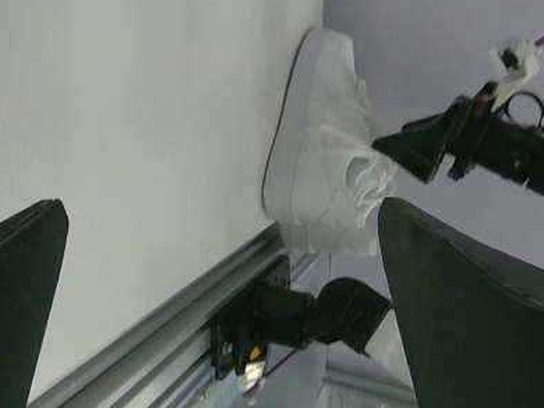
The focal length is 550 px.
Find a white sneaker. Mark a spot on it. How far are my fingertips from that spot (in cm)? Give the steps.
Where the fingertips would meet: pixel (219, 212), depth ≈ 14.9 cm
White sneaker: pixel (328, 179), depth ≈ 60.4 cm
Ahead = object depth − fingertip depth = 60.4 − 14.9 = 45.5 cm
Right of the fingertips ≈ 12.3 cm
Down from the fingertips ≈ 2.2 cm
Total distance = √(ahead² + right² + down²) = √(45.5² + 12.3² + 2.2²) = 47.2 cm
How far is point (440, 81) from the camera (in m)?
0.79
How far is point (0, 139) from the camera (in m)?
0.29
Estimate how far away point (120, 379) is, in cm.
41.1
